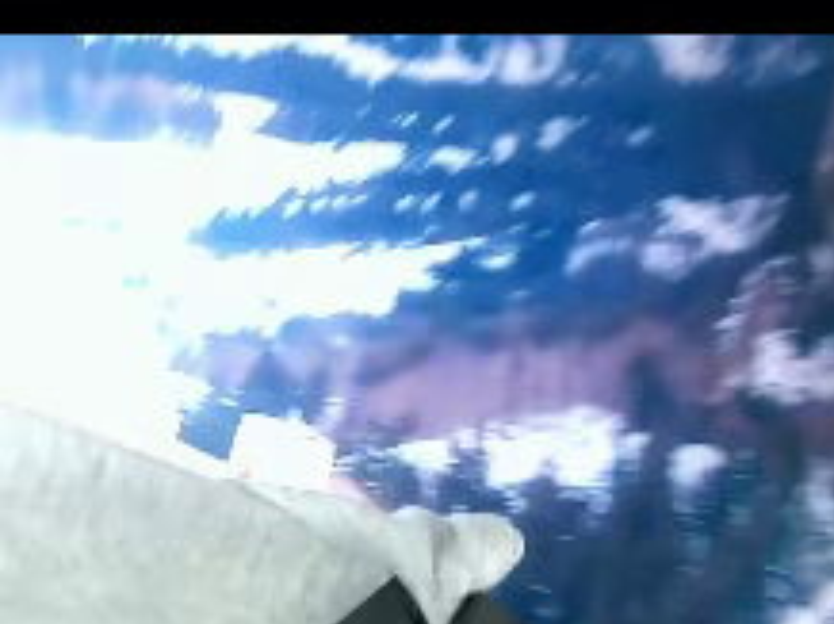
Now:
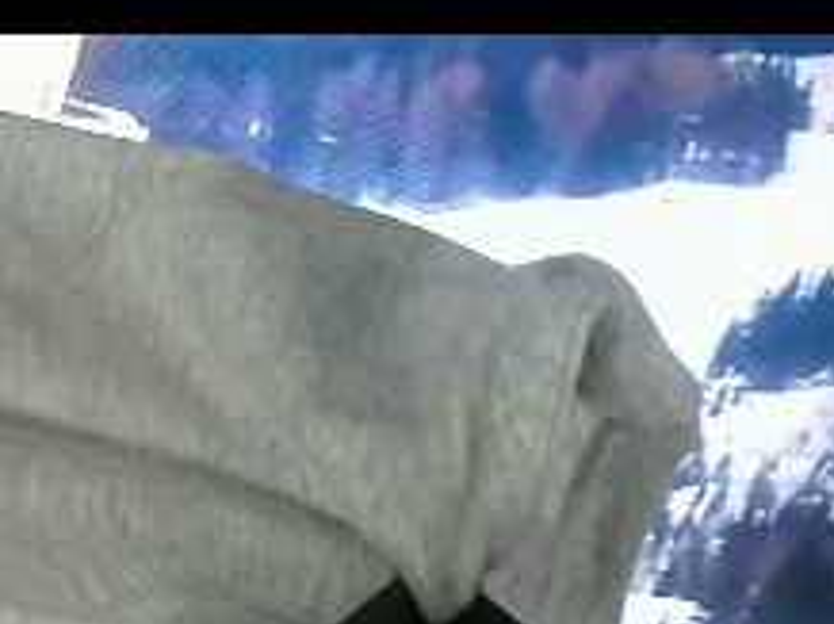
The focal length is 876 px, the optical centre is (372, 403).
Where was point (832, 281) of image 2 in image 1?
[350, 206]
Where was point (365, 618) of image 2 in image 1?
on the gripper
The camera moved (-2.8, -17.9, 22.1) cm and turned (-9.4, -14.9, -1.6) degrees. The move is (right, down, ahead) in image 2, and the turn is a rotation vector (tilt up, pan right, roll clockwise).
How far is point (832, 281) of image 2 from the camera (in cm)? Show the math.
Match in image 1: (350, 206)
Lens distortion: small
Corrected for the turn = (350, 206) rotated by (9.4, 14.9, 1.6) degrees = (596, 41)
Parallax in y = 41 - 281 = -240 px
Pixels from centre = 41 - 403 = -362 px
Depth = (focal length × move down - pixels from centre × move ahead) / parallax = (876 × (-17.9) - (-362) × 22.1) / (-240) = (-15680.4 - (-8000.2)) / (-240) = -7680.2 / (-240) = 32.0 cm
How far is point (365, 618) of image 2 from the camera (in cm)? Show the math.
Match in image 1: it moves with the camera, so can't triangulate
Depth by eye ≈ 16.0 cm
